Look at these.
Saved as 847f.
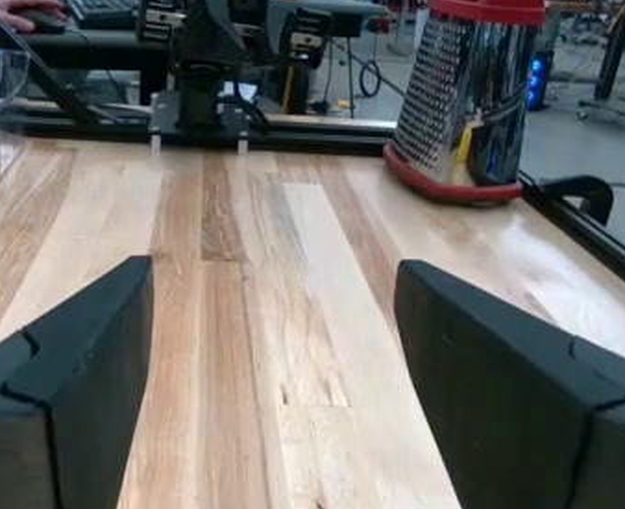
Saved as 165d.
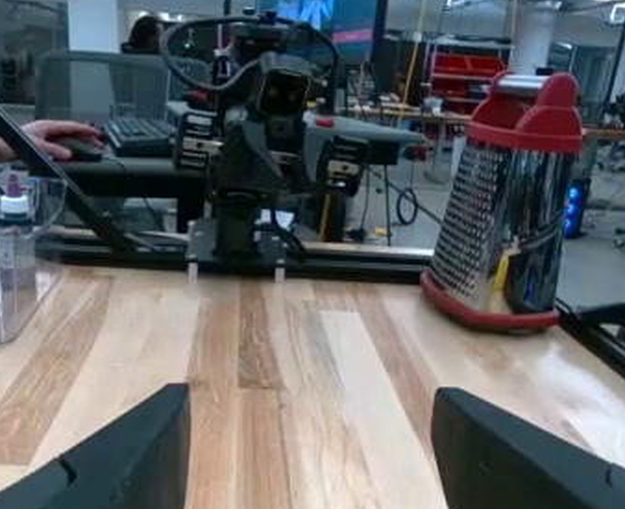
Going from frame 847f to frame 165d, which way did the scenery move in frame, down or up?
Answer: down
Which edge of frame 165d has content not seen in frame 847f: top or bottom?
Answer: top
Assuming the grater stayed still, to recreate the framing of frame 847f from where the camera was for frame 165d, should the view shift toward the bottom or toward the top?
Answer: toward the bottom
